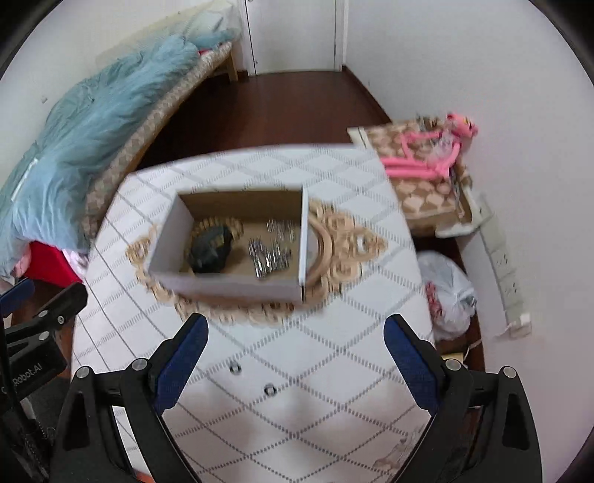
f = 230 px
The black clip at (212, 247) lies at a distance from the pink plush toy at (434, 152) of about 29.7 inches.
Seen from the camera, pixel (254, 213) lies at a depth of 12.4 inches.
Between the plastic bag at (449, 294) and the open white cardboard box at (230, 284), the one more in the foreground is the open white cardboard box.
